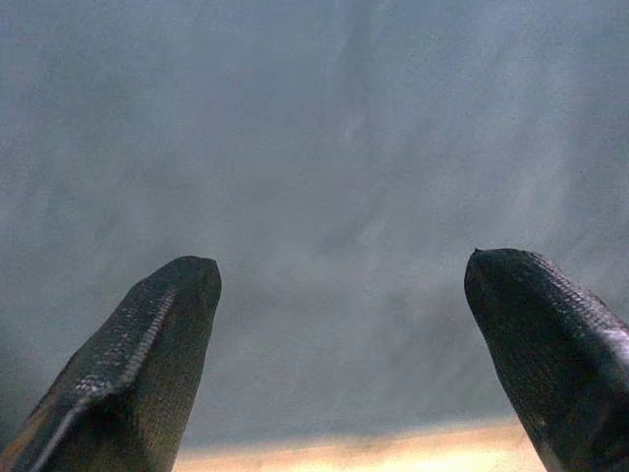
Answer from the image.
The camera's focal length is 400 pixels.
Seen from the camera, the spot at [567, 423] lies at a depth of 7 cm.
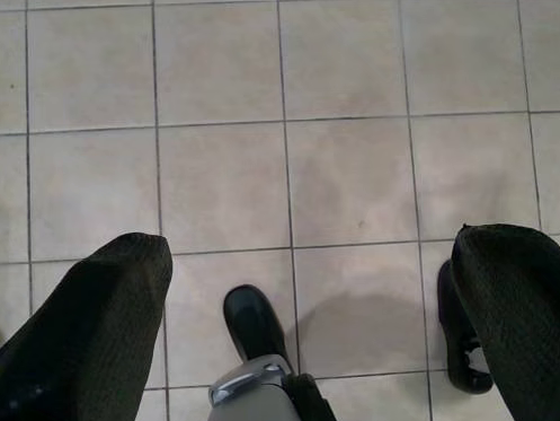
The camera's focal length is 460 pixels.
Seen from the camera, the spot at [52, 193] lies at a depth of 67 cm.
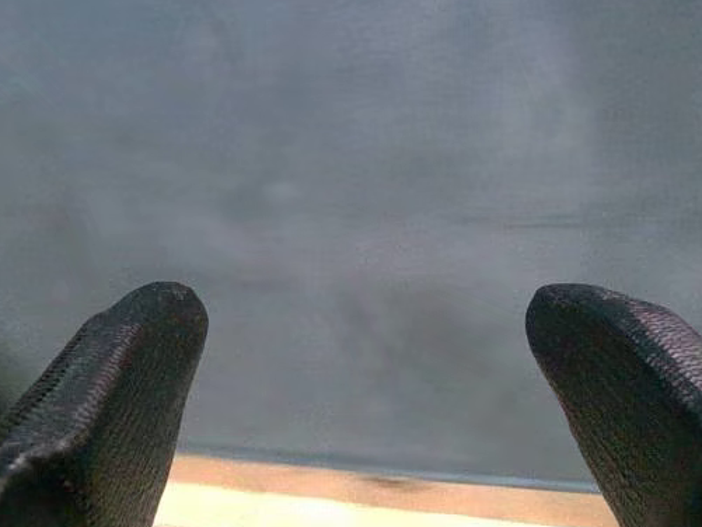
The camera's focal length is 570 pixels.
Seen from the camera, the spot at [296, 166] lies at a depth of 48 cm.
